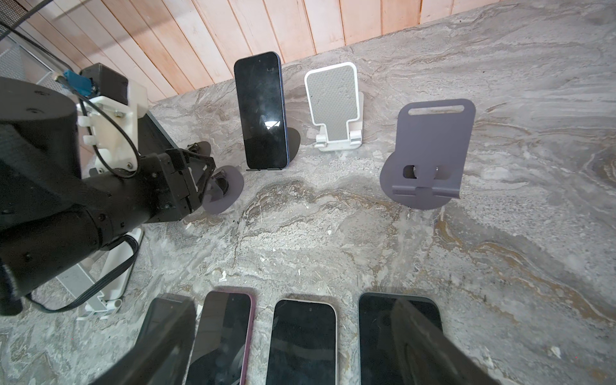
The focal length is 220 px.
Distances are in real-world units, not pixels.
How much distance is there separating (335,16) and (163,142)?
38.9 cm

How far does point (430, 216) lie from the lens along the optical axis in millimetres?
237

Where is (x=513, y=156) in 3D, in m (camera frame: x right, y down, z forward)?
(0.243, -0.033, 0.236)

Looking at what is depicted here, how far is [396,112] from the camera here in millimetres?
320

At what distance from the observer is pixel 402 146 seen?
209mm

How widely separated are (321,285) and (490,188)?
208mm

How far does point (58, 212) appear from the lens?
0.496 ft

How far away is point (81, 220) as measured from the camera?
0.161m

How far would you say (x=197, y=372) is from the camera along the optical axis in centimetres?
24.0

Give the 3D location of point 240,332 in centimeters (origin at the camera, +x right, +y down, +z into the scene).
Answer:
(-5.8, 15.2, 24.2)

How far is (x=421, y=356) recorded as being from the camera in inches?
2.93

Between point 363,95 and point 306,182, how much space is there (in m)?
0.173

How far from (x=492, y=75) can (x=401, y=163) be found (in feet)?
0.709

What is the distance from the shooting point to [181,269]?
32.5 centimetres

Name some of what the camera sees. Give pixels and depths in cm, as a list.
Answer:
- blue-edged phone (263, 109): 30.5 cm
- empty grey stand (430, 156): 20.3 cm
- empty white stand (334, 106): 28.8 cm

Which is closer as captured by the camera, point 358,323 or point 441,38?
point 358,323

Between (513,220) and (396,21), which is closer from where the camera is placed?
(513,220)
